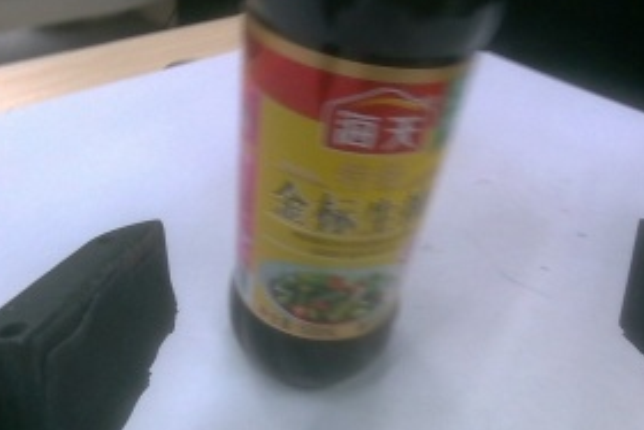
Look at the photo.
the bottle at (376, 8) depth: 97 mm.
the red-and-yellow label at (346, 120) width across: 51 mm.
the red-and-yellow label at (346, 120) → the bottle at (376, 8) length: 26 mm.
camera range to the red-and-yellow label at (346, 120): 114 mm.
